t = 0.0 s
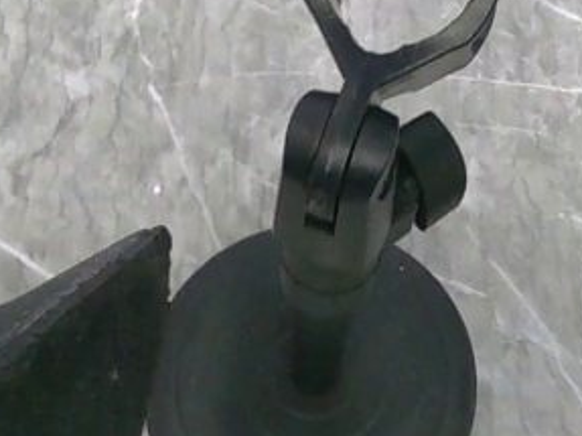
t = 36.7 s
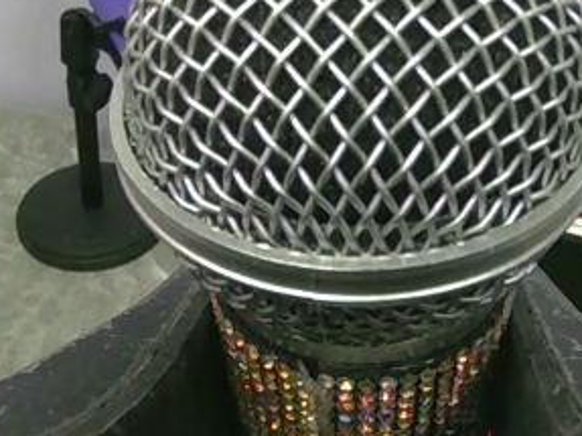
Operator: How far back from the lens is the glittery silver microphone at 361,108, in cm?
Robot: 7.7 cm
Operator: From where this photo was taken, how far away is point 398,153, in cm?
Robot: 7.8 cm
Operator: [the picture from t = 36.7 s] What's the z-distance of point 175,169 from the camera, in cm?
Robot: 8.7 cm
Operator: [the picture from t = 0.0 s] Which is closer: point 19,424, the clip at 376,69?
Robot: point 19,424
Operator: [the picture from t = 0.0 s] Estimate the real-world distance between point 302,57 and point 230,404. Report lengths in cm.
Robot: 14.9 cm
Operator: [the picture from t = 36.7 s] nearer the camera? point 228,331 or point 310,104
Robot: point 310,104
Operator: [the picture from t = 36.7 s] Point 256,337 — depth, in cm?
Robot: 9.7 cm
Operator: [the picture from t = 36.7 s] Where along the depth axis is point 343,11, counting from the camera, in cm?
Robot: 7.8 cm
